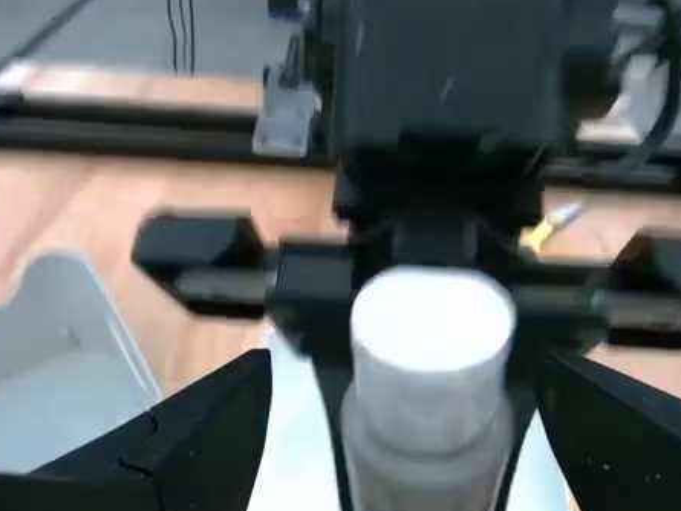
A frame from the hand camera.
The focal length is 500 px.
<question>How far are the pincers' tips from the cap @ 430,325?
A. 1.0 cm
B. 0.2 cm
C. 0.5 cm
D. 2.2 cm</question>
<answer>D</answer>
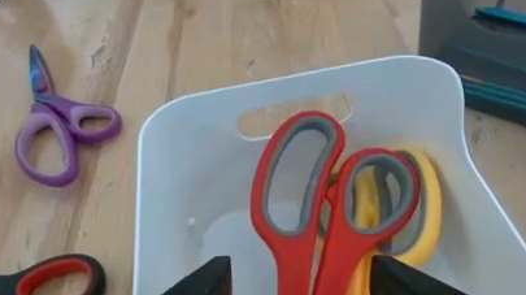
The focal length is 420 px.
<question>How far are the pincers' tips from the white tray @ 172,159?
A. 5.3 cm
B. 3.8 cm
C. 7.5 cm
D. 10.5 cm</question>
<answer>D</answer>
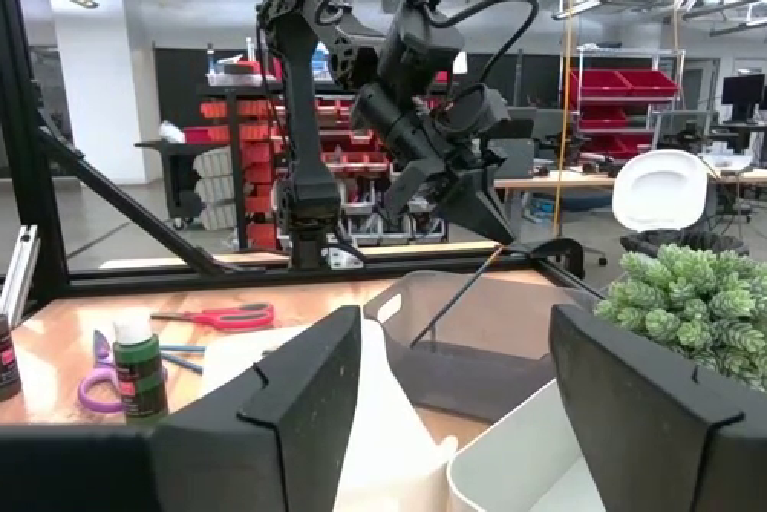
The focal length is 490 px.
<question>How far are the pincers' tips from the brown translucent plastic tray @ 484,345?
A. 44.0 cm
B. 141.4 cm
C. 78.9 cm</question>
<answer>A</answer>
